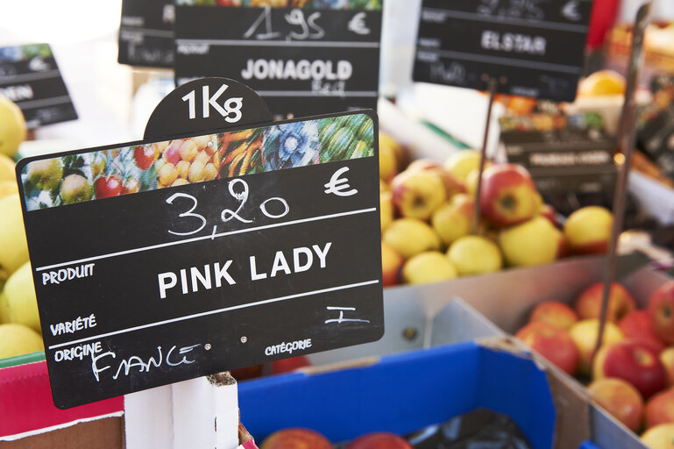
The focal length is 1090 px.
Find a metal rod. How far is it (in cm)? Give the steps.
Location: (483, 156)
Edges: (472, 233), (492, 77)
Apparent size = √((492 − 472)² + (233 − 77)²) = 157 px
Physical size ≈ 21.8 cm
Depth = focal length × physical size ÷ apparent size = 1090 × 21.8 ÷ 157 = 151.4 cm
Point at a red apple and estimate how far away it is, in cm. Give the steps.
Location: (631, 367)
Edges: (597, 353), (666, 380)
Apparent size = √((666 − 597)² + (380 − 353)²) = 74 px
Physical size ≈ 8.7 cm
Depth = focal length × physical size ÷ apparent size = 1090 × 8.7 ÷ 74 = 128.1 cm
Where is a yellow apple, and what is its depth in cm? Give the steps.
Location: (23, 297)
Edges: (18, 268), (26, 325)
Apparent size = √((26 − 18)² + (325 − 268)²) = 58 px
Physical size ≈ 5.3 cm
Depth = focal length × physical size ÷ apparent size = 1090 × 5.3 ÷ 58 = 99.6 cm
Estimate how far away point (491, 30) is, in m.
1.481
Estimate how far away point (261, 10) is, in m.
1.225
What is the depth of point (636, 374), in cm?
127.2
